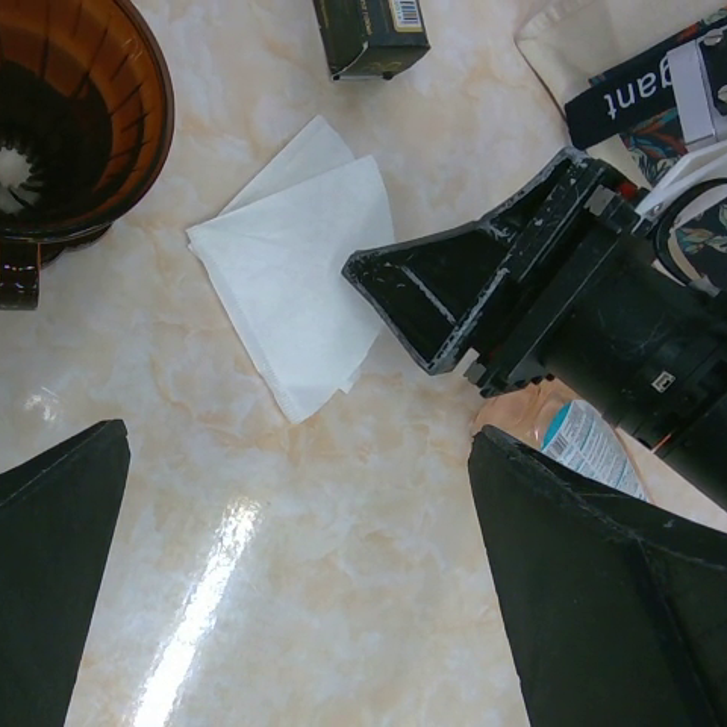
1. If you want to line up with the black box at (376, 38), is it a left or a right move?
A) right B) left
A)
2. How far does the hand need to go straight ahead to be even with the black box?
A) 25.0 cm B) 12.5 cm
A)
